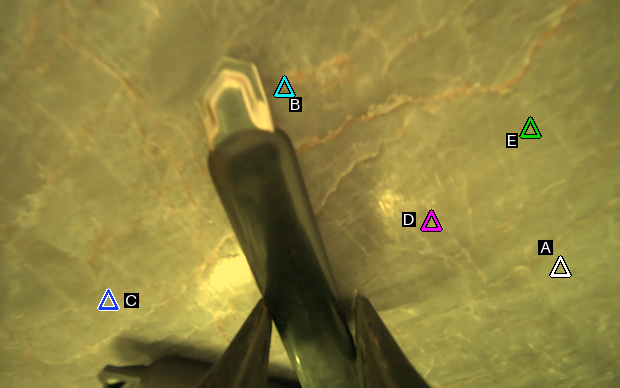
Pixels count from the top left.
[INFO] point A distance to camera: 8.9 cm.
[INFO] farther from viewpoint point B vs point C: Point C.
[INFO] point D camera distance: 8.3 cm.
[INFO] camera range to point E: 7.1 cm.
